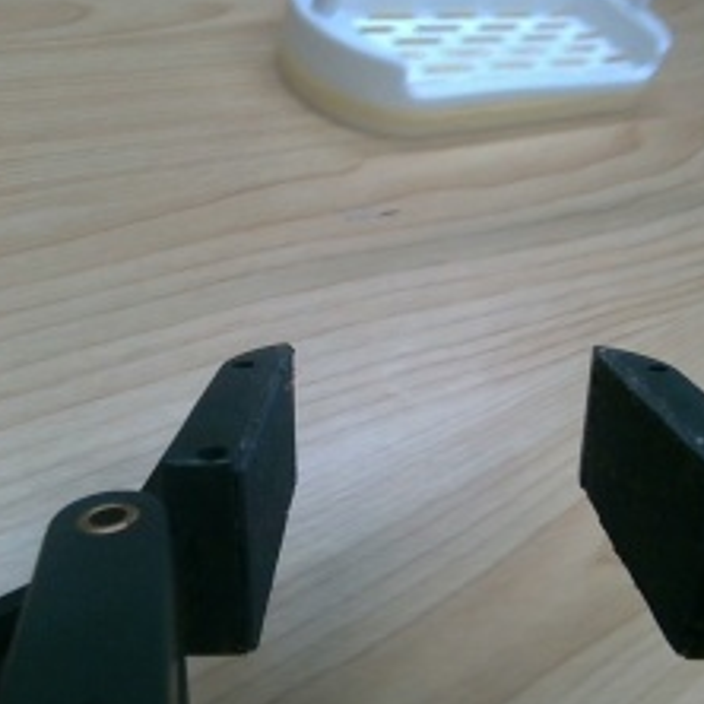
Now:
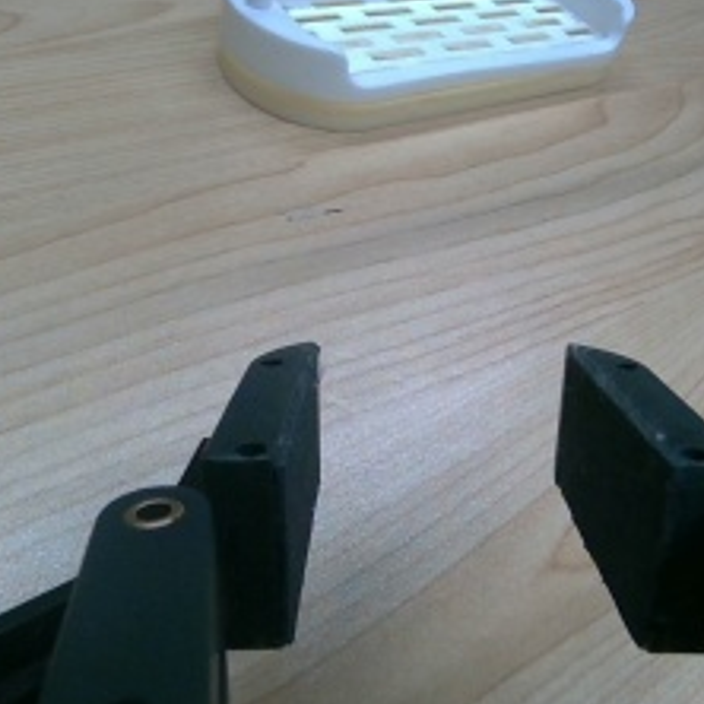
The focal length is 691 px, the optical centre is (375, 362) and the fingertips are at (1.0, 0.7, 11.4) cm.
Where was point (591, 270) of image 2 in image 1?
[629, 284]
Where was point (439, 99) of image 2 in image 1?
[486, 114]
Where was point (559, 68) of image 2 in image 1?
[598, 92]
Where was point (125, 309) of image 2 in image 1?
[196, 293]
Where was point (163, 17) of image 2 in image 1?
[224, 18]
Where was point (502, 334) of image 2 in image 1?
[549, 339]
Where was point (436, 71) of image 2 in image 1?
[485, 86]
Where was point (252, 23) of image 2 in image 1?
[316, 29]
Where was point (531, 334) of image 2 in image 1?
[575, 341]
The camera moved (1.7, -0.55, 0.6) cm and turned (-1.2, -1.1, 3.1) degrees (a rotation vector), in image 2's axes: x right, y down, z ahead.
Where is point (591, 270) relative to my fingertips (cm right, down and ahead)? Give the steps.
Match in image 1: (629, 284)
Lens distortion: small
With the camera's turn undone = (629, 284) rotated by (1.2, 1.1, -3.1) degrees = (640, 255)
Shift in x = 640 - 591 = 49 px
Pixels from centre = 640 - 375 = 265 px
Depth = (focal length * move right - pixels from centre * move ahead) / shift = (691 * 1.7 - 265 * 0.6) / 49 = (1174.7 - 159) / 49 = 1015.7 / 49 = 20.7 cm
Right of the camera = (x - centre x) * depth / focal length = (591 - 375) * 20.7 / 691 = 6.5 cm
Down from the camera = (y - centre y) * depth / focal length = (270 - 362) * 20.7 / 691 = -2.8 cm
From the fingertips = (right, down, depth) - fingertips = (6.5, -2.8, 20.7) - (1.0, 0.7, 11.4) = (5.5, -3.5, 9.3) cm
Between the fingers? no
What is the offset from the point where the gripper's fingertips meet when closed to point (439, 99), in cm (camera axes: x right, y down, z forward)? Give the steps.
Match in image 1: (486, 114)
Lens distortion: small
With the camera's turn undone = (486, 114) rotated by (1.2, 1.1, -3.1) degrees = (486, 91)
Shift in x = 486 - 439 = 47 px
Pixels from centre = 486 - 375 = 111 px
Depth = (focal length * move right - pixels from centre * move ahead) / shift = (691 * 1.7 - 111 * 0.6) / 47 = (1174.7 - 66.6) / 47 = 1108.1 / 47 = 23.6 cm
Right of the camera = (x - centre x) * depth / focal length = (439 - 375) * 23.6 / 691 = 2.2 cm
Down from the camera = (y - centre y) * depth / focal length = (99 - 362) * 23.6 / 691 = -9.0 cm
From the fingertips = (right, down, depth) - fingertips = (2.2, -9.0, 23.6) - (1.0, 0.7, 11.4) = (1.2, -9.7, 12.2) cm
Between the fingers? no
